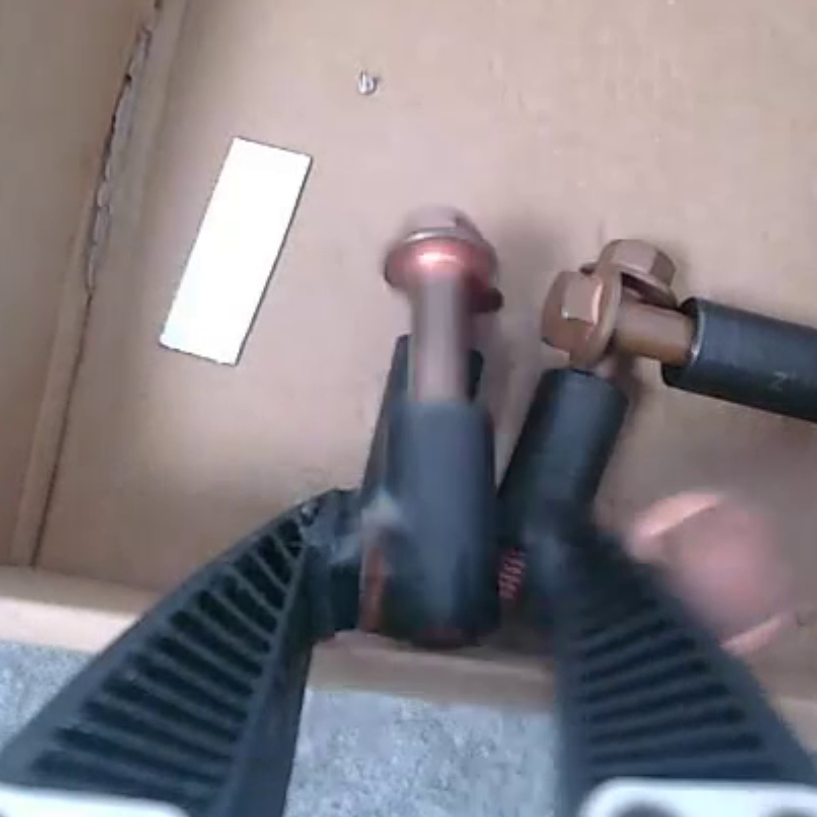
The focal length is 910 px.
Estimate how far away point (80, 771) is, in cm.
8.2
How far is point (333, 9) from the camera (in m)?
0.216
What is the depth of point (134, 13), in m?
0.207
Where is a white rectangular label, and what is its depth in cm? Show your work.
Pixel: (240, 250)
Opposite edges: (196, 355), (275, 147)
Apparent size = √((275 - 196)² + (355 - 147)²) = 222 px
Actual size ≈ 5.0 cm
Depth = focal length × actual size / apparent size = 910 × 5.0 / 222 = 20.5 cm
